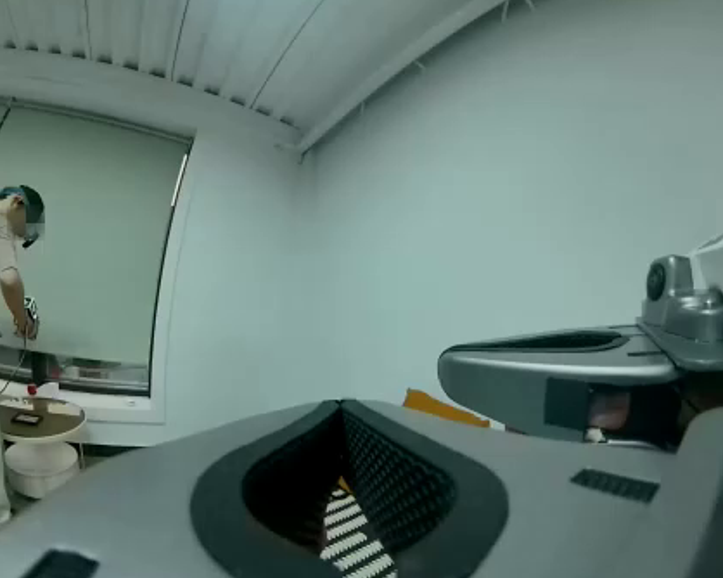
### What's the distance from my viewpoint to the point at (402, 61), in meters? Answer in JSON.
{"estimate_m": 1.360}

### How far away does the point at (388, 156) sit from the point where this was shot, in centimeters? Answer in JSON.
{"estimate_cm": 162.1}

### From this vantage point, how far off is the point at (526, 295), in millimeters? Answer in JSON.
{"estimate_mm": 964}

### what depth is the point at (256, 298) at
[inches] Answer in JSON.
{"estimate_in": 78.9}

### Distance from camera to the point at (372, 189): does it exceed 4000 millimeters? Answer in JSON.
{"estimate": false}

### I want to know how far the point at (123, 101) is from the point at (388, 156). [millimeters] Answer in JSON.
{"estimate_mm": 2013}

